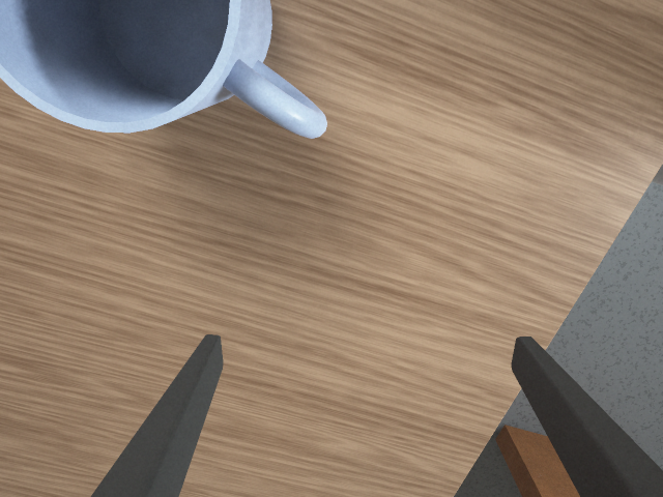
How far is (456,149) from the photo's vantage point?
0.743ft

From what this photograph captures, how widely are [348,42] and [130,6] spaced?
0.096 metres

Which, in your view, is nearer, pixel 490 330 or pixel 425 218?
pixel 425 218

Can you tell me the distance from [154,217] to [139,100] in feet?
0.238

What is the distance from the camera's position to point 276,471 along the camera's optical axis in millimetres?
307

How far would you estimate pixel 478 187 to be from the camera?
0.234m

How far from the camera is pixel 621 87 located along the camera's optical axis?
0.217m

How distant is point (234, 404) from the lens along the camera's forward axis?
11.18 inches

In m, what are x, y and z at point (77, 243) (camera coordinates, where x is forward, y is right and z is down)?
(0.240, -0.136, -0.002)

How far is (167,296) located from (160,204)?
2.13 inches

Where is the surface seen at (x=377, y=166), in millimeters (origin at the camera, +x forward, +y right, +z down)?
(229, 23, -42)

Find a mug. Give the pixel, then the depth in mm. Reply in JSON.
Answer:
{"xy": [146, 61], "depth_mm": 204}

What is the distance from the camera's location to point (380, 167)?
229 millimetres

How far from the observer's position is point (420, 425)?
0.966 ft

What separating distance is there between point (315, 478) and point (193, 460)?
8.4 cm

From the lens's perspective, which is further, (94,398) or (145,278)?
(94,398)

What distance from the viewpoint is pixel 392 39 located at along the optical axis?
0.678 feet

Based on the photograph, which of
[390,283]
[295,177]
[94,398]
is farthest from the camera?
[94,398]
